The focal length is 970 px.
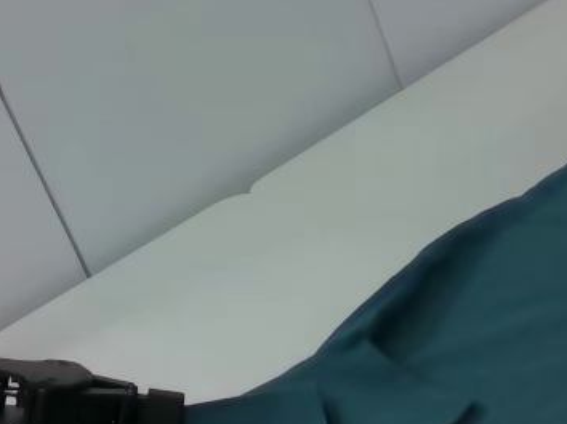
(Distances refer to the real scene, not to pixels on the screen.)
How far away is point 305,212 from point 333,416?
0.330 metres

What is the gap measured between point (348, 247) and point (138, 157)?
270 mm

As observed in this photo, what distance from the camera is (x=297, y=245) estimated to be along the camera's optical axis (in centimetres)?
74.3

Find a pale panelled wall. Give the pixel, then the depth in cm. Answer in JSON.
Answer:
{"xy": [170, 10], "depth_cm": 88.2}

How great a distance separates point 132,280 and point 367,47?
1.196ft

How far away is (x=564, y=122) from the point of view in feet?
2.479

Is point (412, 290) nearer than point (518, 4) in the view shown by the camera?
Yes

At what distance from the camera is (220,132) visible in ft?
3.042

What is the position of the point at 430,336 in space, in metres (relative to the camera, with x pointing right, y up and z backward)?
(0.078, -0.067, -0.536)

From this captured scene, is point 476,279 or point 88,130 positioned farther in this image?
point 88,130

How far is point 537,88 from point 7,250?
0.480 m

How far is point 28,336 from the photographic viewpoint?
78.7 centimetres

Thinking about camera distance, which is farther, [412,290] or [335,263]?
[335,263]

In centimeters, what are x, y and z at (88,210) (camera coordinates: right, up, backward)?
(-17.6, 0.1, -87.1)

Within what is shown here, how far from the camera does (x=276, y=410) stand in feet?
1.661

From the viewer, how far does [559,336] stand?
1.612 feet

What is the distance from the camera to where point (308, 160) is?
92.3cm

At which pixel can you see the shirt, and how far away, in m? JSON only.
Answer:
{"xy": [554, 330], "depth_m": 0.498}

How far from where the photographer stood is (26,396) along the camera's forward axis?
1.548ft
